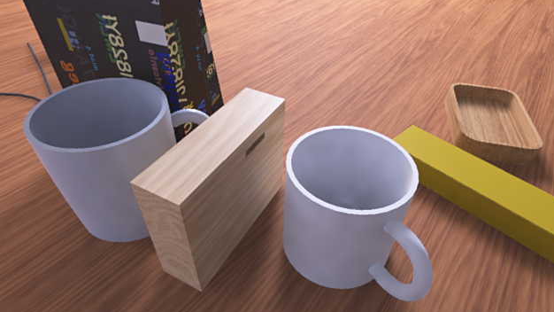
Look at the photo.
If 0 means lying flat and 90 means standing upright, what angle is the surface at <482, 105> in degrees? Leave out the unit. 0
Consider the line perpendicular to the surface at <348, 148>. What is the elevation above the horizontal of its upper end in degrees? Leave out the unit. 0
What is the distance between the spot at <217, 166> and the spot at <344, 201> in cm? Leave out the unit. 13.7
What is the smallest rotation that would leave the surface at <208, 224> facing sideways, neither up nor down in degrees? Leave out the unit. 0
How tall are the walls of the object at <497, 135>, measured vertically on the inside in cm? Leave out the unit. 1.7
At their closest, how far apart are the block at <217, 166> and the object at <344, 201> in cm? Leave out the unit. 2.4
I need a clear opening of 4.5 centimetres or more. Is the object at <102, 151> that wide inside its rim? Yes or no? Yes.
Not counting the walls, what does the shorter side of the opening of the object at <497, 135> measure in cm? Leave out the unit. 7.0
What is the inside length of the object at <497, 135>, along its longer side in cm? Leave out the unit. 11.3
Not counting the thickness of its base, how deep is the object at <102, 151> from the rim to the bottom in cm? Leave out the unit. 9.1
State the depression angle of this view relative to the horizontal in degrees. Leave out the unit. 41
